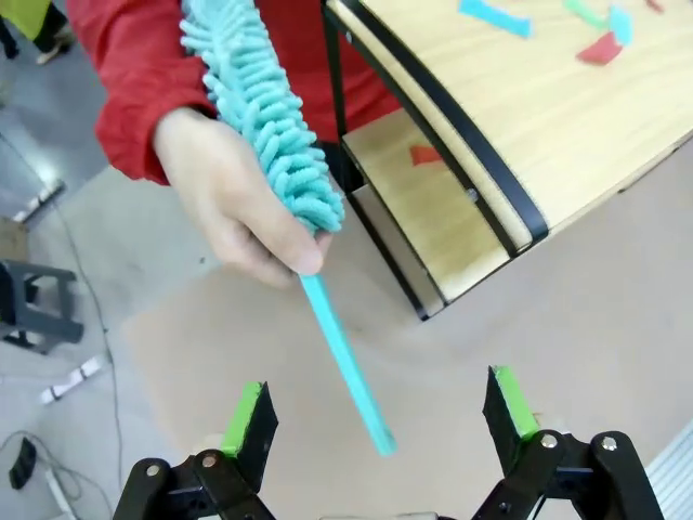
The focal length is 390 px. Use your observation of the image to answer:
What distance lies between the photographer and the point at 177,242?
1.504 metres

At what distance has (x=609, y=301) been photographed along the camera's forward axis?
1.632 ft

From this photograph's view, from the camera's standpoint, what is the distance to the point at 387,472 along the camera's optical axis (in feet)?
1.506

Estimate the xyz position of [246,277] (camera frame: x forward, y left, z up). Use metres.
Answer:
(0.528, 0.146, -0.015)

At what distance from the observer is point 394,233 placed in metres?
0.535

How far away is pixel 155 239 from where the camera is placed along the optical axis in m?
1.513

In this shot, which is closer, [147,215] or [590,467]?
[590,467]

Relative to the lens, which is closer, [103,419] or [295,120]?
[295,120]

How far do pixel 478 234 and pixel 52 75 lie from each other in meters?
2.882

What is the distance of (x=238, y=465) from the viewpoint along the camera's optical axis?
0.315ft

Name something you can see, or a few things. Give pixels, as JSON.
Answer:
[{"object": "teal duster handle", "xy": [349, 362]}]

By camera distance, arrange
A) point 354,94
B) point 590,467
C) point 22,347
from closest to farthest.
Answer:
point 590,467
point 354,94
point 22,347

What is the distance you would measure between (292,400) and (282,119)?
0.377 metres

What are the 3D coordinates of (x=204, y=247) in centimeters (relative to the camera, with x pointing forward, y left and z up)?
(148.9, 59.1, 7.9)

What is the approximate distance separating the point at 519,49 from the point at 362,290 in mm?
367

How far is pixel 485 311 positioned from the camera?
50.4 cm

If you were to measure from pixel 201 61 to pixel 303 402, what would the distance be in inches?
16.12

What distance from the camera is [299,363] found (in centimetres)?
49.8
